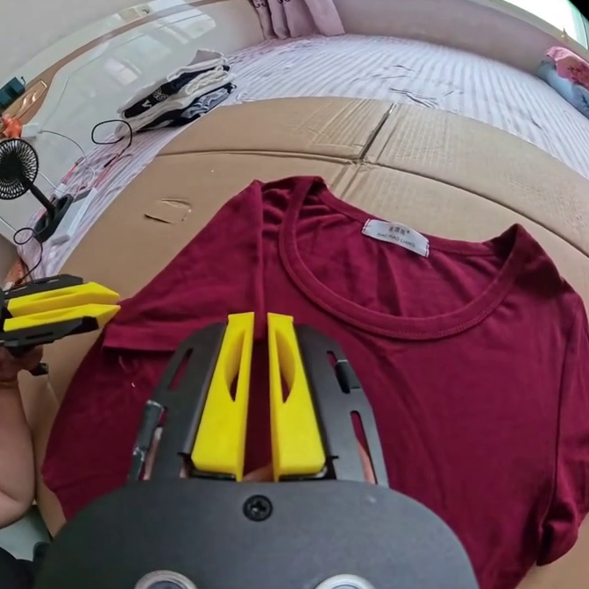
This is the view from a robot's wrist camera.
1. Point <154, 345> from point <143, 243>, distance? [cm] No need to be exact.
~29 cm
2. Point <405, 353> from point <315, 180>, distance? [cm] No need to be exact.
~32 cm
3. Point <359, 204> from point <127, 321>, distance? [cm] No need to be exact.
~43 cm
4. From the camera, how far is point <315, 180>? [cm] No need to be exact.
The depth is 41 cm.
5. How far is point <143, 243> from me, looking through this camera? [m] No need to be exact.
Roughly 0.48 m.
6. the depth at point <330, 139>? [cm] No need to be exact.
About 52 cm from the camera.
